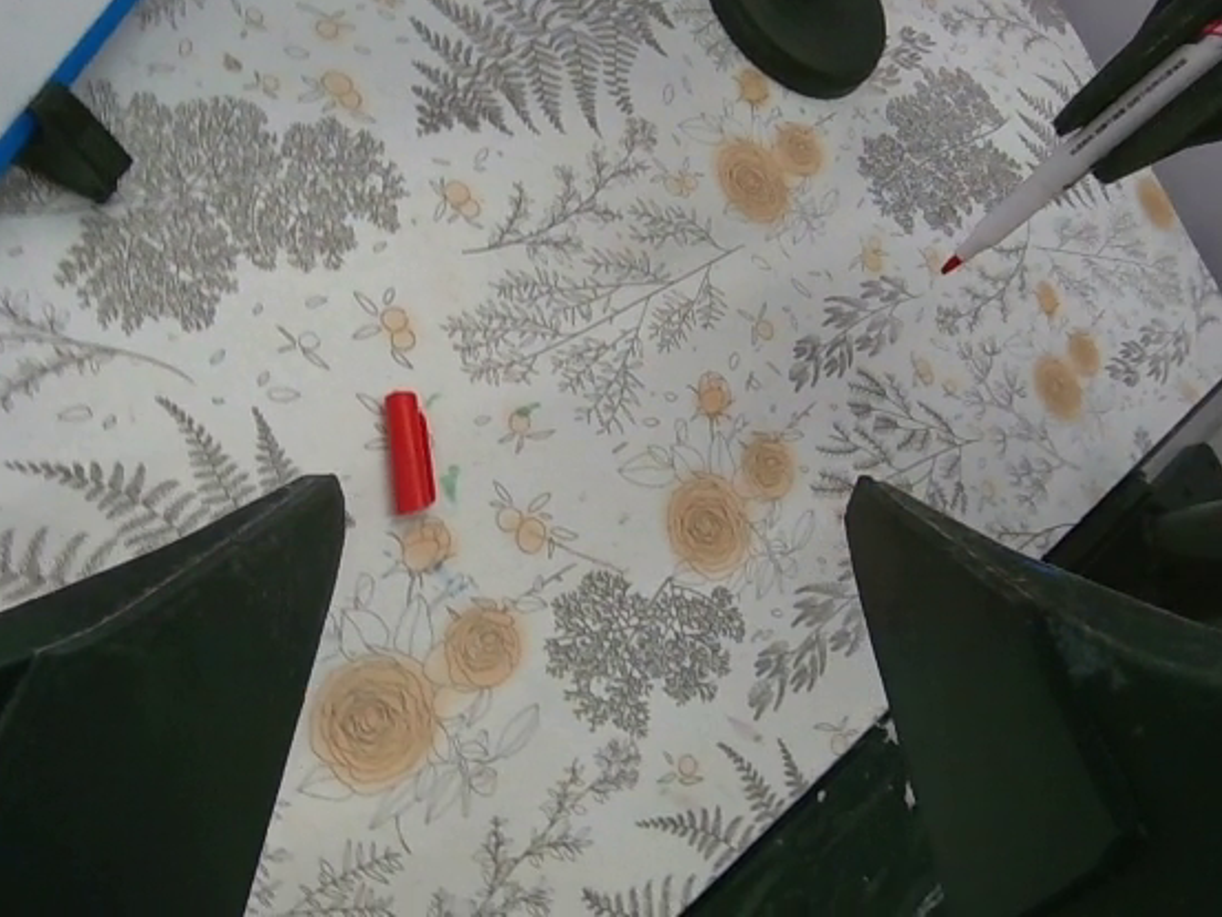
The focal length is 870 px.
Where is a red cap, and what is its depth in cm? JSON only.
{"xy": [407, 431], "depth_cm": 29.2}
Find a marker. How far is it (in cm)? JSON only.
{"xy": [1187, 65], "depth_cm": 20.1}
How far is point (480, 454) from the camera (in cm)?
31.2
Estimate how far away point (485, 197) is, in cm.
34.4
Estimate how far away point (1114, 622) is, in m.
0.085
